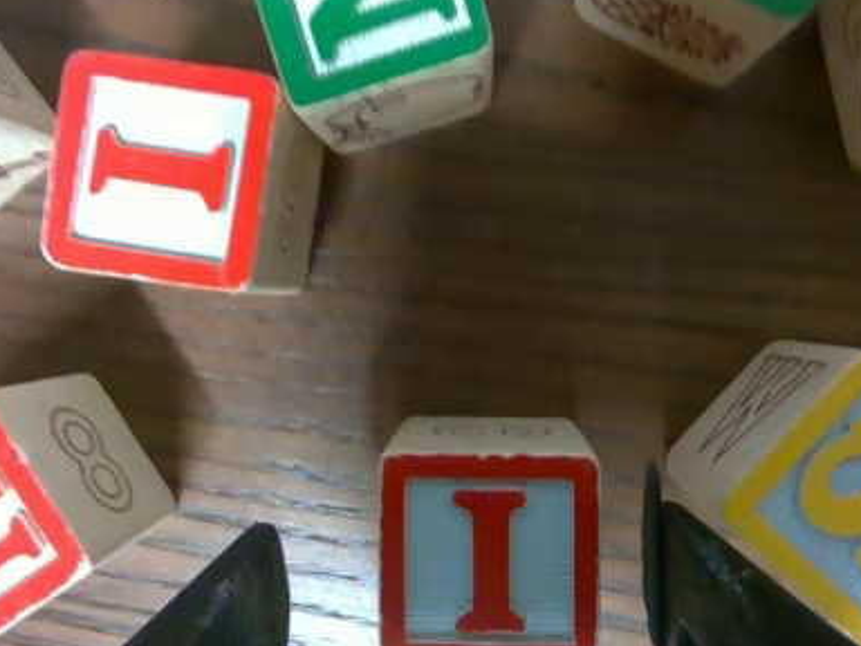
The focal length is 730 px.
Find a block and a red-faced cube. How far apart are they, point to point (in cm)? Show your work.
Block: at (10, 496), depth ≈ 10.2 cm
Red-faced cube: at (182, 187), depth ≈ 10.0 cm
Difference across the image ≈ 5.0 cm
Depth difference = 10.2 - 10.0 = 0.2 cm
Distance = √(difference across the image² + depth difference²) = √(5.0² + 0.2²) = 5.0 cm
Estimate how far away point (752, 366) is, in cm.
12.2
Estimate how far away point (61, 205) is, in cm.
10.1
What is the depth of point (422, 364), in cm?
12.9
